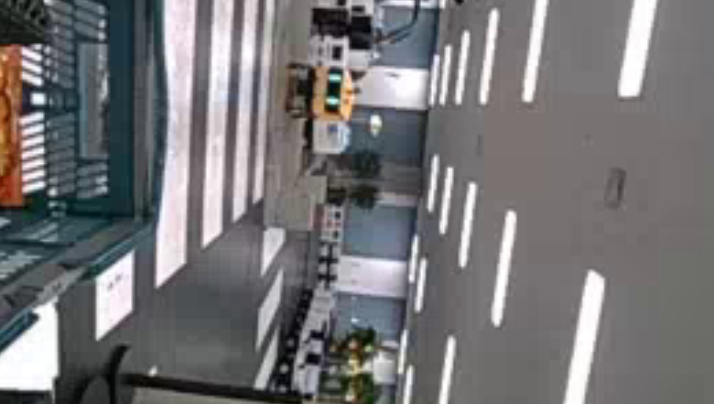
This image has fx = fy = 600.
depth of pixel (506, 45)	24.9 ft.
depth offset pixel (509, 56) relative to pixel (608, 12)	9.3 ft.
camera-to-pixel (199, 26) distance	11.5 ft.
pixel (613, 152)/pixel (539, 64) closer to camera	Pixel (613, 152).
pixel (366, 169) depth value	41.2 ft.
